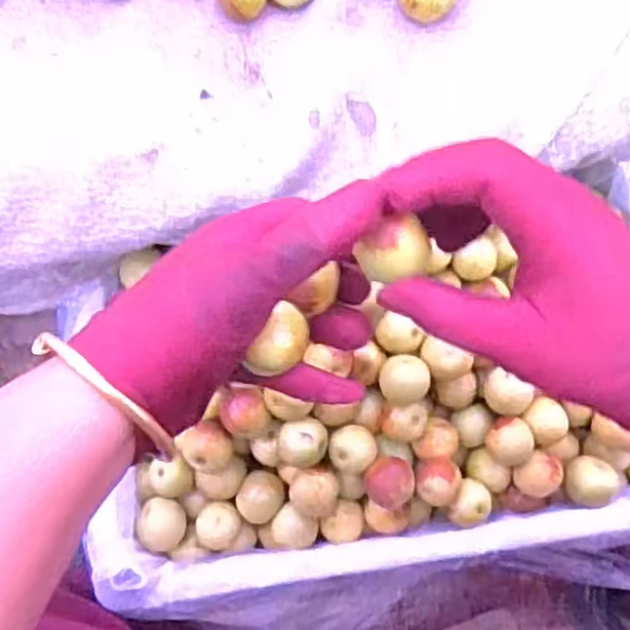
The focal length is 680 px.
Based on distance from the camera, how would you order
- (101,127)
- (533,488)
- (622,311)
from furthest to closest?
(533,488) → (101,127) → (622,311)

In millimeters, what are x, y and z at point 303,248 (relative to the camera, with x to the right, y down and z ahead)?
(-4, -24, 242)

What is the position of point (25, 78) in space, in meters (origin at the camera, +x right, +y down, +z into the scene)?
(-0.162, -0.132, 0.381)

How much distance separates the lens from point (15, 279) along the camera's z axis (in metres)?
0.46

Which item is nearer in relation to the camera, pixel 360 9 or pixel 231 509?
pixel 360 9

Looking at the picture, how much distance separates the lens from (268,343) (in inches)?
11.06

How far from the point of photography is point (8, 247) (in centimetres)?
37.7

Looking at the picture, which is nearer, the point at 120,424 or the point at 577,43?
the point at 120,424

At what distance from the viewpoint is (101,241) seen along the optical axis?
14.98 inches

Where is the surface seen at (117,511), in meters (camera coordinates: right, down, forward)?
(-0.127, 0.126, 0.444)

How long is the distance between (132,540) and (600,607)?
393mm

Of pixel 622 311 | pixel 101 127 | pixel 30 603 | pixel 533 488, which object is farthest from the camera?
pixel 533 488

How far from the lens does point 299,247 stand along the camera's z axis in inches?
9.49

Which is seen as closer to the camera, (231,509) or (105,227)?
(105,227)

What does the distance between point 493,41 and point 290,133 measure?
0.14 metres

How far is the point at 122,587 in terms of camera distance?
419 millimetres

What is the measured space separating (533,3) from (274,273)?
28.2 cm

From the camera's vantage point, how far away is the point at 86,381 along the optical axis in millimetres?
227

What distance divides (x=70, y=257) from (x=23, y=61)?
4.61 inches

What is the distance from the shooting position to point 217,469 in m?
0.44

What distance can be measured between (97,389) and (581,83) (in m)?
0.33

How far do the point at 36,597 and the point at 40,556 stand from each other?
0.01 meters

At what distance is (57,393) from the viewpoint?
0.736 feet
